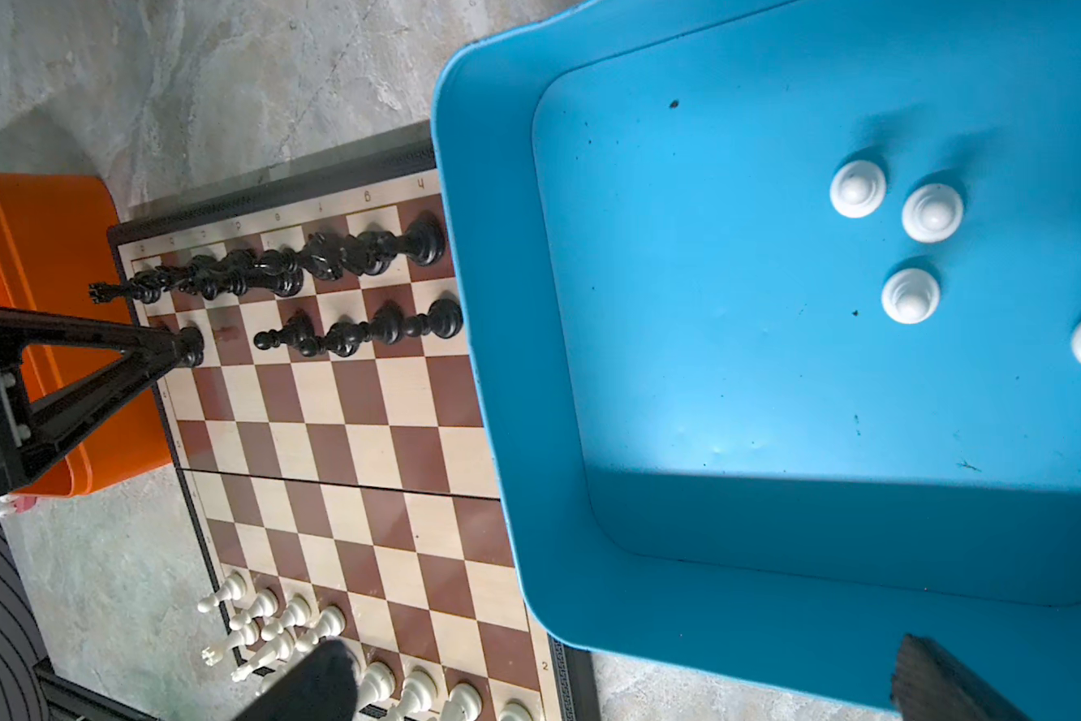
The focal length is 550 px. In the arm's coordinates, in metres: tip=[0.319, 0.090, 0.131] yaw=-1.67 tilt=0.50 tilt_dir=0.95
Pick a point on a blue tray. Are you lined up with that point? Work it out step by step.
Blue tray: at (791, 477)
Where the gripper would land: (755, 432)
Error right in the image ≈ 0.014 m
Error up in the image ≈ -0.015 m
Image right, in the arm's axes = (cos(yaw), sin(yaw)) = (cos(-1.67), sin(-1.67)) = (-0.099, -0.995)
Image up, in the arm's axes = (-sin(yaw), cos(yaw)) = (0.995, -0.099)
Move = error right * image right + error up * image up = 0.014 * (-0.099, -0.995) + (-0.015) * (0.995, -0.099) = (-0.016, -0.012) m
New position = tip + move = (0.319, 0.090) + (-0.016, -0.012) = (0.303, 0.078) m
Distance to move = sqrt((-0.016)^2 + (-0.012)^2) = 0.02000 m
Lined up (within 0.02 m)? 0.02000 >= 0.02, so no
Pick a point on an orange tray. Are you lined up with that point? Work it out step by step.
Orange tray: at (7, 244)
Where the gripper would land: (755, 432)
Error right in the image ≈ -0.407 m
Error up in the image ≈ 0.058 m
Image right, in the arm's axes = (cos(yaw), sin(yaw)) = (cos(-1.67), sin(-1.67)) = (-0.099, -0.995)
Image up, in the arm's axes = (-sin(yaw), cos(yaw)) = (0.995, -0.099)
Move = error right * image right + error up * image up = -0.407 * (-0.099, -0.995) + 0.058 * (0.995, -0.099) = (0.098, 0.399) m
New position = tip + move = (0.319, 0.090) + (0.098, 0.399) = (0.417, 0.489) m
Distance to move = sqrt(0.098^2 + 0.399^2) = 0.411 m
Lined up (within 0.02 m)? 0.411 >= 0.02, so no
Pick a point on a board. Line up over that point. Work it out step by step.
Board: at (337, 471)
Where the gripper would land: (755, 432)
Error right in the image ≈ -0.212 m
Error up in the image ≈ -0.049 m
Image right, in the arm's axes = (cos(yaw), sin(yaw)) = (cos(-1.67), sin(-1.67)) = (-0.099, -0.995)
Image up, in the arm's axes = (-sin(yaw), cos(yaw)) = (0.995, -0.099)
Move = error right * image right + error up * image up = -0.212 * (-0.099, -0.995) + (-0.049) * (0.995, -0.099) = (-0.028, 0.216) m
New position = tip + move = (0.319, 0.090) + (-0.028, 0.216) = (0.291, 0.306) m
Distance to move = sqrt((-0.028)^2 + 0.216^2) = 0.218 m
Lined up already (within 0.02 m)? 0.218 >= 0.02, so no
